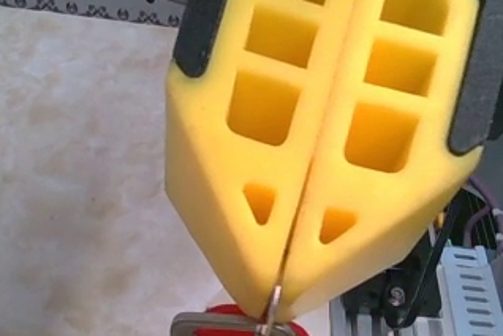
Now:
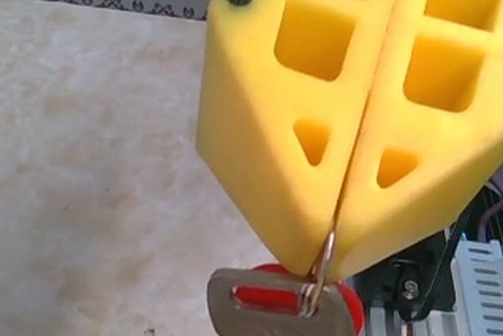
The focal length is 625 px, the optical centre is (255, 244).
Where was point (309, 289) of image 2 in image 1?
moved
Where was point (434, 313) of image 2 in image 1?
[420, 319]
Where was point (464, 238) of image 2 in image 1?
[449, 244]
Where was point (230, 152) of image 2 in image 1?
moved
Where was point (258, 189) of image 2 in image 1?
moved
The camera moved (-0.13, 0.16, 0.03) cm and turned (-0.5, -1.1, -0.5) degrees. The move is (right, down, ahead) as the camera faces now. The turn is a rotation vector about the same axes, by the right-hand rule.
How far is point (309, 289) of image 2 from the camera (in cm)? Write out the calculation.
Match in image 1: it moved, so can't triangulate
Depth by eye ~ 9.1 cm
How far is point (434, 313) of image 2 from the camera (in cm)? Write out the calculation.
Match in image 1: (420, 319)
Lens distortion: small
Without the rotation = (420, 319) rotated by (0.5, 1.1, 0.5) degrees = (432, 315)
Parallax in x = 432 - 434 = -2 px, too small to triangulate
Depth by eye ~ 44.2 cm
